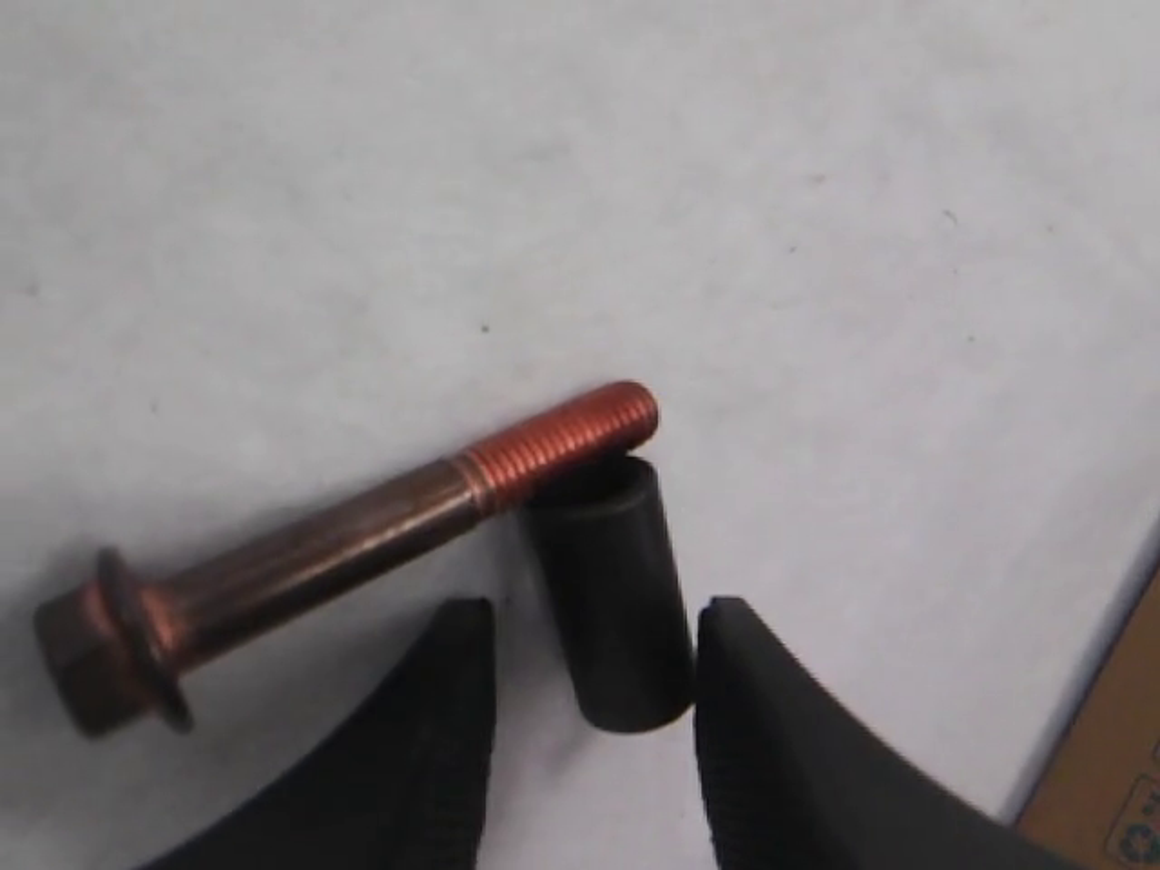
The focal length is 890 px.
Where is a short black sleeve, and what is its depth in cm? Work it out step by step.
Position in the image: (613, 589)
Endpoints: (582, 467), (641, 731)
Size in pixels = √((641 - 582)² + (731 - 467)²) = 271 px
True size ≈ 3.7 cm
Depth = focal length × true size / size in pixels = 890 × 3.7 / 271 = 12.2 cm
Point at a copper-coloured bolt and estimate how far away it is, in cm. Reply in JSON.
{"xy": [328, 553], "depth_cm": 10.1}
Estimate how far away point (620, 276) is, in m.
0.12
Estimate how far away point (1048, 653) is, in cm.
20.0
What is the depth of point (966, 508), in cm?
17.4
